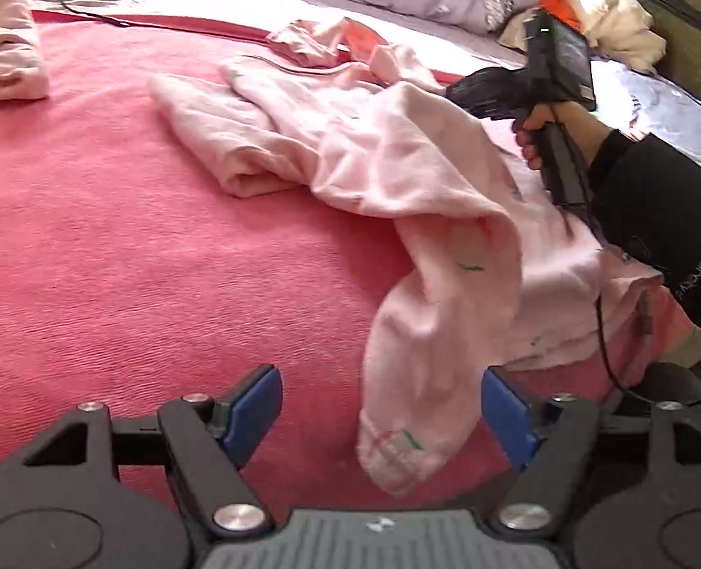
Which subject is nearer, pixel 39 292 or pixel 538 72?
pixel 39 292

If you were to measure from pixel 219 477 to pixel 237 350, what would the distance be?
141mm

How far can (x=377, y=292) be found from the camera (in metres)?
0.262

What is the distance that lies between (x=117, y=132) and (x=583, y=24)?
1373mm

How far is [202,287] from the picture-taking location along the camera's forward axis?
0.748 ft

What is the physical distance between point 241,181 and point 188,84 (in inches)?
5.54

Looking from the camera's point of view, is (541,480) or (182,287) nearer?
(541,480)

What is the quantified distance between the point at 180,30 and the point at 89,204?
0.372 metres

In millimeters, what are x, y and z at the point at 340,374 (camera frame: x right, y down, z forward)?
(-5, 41, 223)

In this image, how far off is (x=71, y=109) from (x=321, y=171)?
197mm

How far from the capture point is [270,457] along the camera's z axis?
19.3cm

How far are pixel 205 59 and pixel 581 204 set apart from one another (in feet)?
1.288

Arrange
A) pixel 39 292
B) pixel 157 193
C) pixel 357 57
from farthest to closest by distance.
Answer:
pixel 357 57
pixel 157 193
pixel 39 292

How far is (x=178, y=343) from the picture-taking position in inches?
7.93

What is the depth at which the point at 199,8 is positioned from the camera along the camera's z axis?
0.613 m

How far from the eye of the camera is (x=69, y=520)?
2.13 inches

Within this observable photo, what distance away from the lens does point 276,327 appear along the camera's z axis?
0.226 m

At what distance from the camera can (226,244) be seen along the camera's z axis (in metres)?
0.254

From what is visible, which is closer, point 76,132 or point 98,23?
point 76,132

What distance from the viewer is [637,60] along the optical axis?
3.723ft

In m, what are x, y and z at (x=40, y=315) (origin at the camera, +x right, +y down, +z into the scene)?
(-0.134, 0.015, 0.178)

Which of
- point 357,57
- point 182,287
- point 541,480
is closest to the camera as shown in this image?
point 541,480

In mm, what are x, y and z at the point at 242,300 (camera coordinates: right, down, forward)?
(-52, 8, 230)
